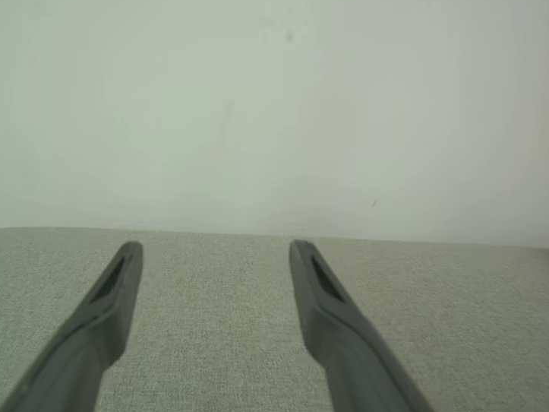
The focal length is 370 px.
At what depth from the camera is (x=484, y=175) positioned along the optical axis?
664mm

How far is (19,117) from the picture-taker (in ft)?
1.592

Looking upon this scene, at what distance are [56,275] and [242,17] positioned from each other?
41.2 centimetres

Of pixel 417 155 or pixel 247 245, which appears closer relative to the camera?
pixel 247 245

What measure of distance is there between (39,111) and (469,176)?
678 mm

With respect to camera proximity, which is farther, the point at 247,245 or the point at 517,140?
the point at 517,140

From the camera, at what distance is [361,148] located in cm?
60.8

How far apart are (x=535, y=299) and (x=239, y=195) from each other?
1.250 feet

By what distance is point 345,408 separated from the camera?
2.73 inches

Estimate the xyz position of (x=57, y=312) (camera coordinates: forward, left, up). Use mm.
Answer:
(259, 167, -82)

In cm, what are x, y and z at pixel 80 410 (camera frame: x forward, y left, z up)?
(6.3, 3.6, -3.9)

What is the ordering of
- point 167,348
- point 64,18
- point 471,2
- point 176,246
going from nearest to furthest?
point 167,348 → point 176,246 → point 64,18 → point 471,2

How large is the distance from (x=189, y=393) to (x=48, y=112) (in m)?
0.466

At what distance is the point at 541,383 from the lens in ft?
0.882

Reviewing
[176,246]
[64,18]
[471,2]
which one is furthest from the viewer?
[471,2]

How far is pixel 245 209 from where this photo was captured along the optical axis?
603 mm

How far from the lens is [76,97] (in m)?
0.496

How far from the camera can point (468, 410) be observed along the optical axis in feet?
0.781

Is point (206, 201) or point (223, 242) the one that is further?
point (206, 201)

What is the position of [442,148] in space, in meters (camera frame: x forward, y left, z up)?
(0.633, -0.257, 0.089)

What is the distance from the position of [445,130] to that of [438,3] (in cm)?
18.1

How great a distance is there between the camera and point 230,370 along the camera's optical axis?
23.5 cm

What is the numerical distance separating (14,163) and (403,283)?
54.7 cm
